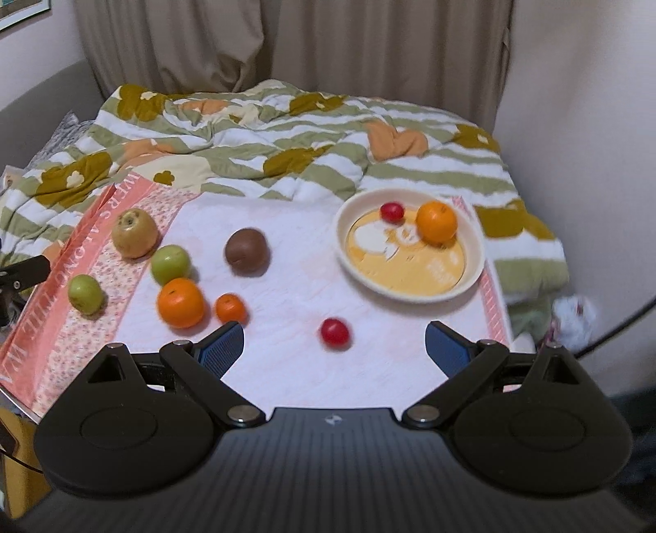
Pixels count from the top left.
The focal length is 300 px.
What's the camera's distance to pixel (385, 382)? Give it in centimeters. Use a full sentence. In camera coordinates, pixel (385, 382) has a depth of 28.3 cm.
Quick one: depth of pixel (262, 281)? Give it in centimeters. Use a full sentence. The camera sees pixel (262, 281) at a depth of 36.3 cm.
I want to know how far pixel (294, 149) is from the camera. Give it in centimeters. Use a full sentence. The camera is separated from pixel (294, 149) by 88.2 cm.
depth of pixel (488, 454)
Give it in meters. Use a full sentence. Pixel (488, 454) appears at a camera distance of 0.041 m.
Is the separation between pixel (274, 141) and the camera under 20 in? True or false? False.
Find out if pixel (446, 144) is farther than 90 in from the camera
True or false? False.
